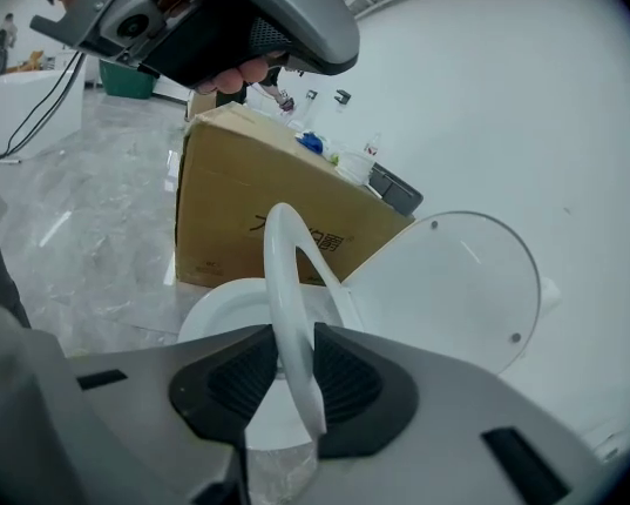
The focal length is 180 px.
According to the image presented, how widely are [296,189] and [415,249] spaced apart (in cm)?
34.6

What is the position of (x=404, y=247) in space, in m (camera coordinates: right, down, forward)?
(0.219, -0.011, 0.417)

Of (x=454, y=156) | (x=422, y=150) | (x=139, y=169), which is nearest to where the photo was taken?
(x=454, y=156)

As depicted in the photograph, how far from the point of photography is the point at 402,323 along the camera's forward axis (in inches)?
14.72

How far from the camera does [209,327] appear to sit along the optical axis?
0.297 metres

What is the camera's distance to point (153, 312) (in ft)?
1.662

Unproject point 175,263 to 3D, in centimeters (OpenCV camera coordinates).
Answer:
(-54.8, 5.2, 58.0)

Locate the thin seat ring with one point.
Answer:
[285, 283]

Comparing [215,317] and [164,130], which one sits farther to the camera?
[164,130]

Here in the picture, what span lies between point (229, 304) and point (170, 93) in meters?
4.678

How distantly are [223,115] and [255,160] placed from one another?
0.191 metres

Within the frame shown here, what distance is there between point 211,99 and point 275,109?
143.2 cm

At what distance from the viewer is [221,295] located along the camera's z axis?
0.341 meters

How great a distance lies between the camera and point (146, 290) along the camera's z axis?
53.2 cm

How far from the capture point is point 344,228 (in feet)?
2.098

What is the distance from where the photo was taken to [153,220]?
0.727 m

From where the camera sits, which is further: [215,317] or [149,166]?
[149,166]

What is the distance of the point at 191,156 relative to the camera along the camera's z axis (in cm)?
32.9
